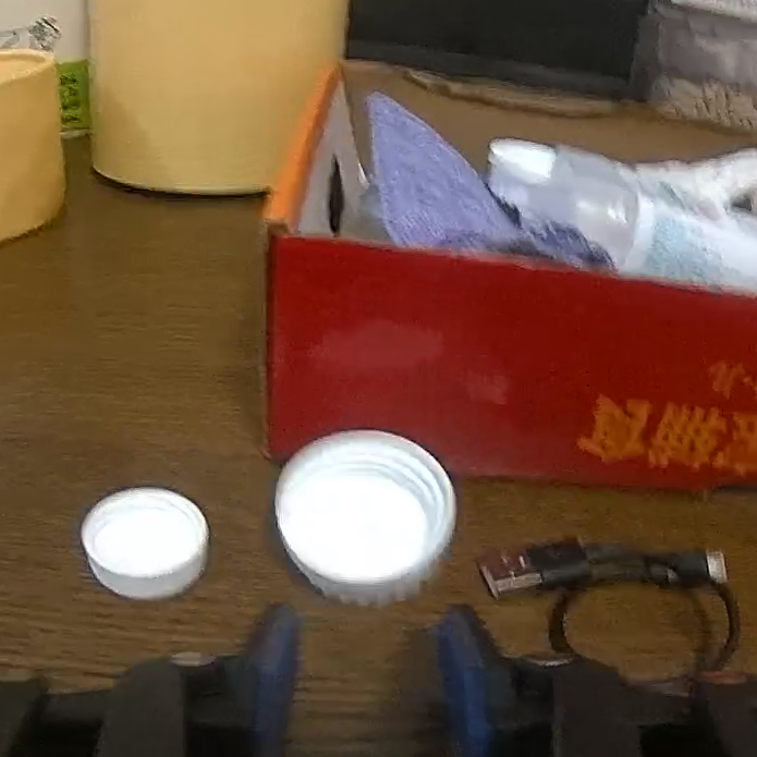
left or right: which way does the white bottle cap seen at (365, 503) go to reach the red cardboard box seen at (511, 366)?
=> right
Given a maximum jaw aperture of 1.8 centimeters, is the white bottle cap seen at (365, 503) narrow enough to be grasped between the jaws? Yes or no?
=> no
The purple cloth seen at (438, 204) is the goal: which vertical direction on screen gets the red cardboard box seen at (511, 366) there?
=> up
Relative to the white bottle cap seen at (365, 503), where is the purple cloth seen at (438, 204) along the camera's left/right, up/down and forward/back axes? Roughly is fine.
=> right by 2 centimeters, up by 9 centimeters, forward by 5 centimeters
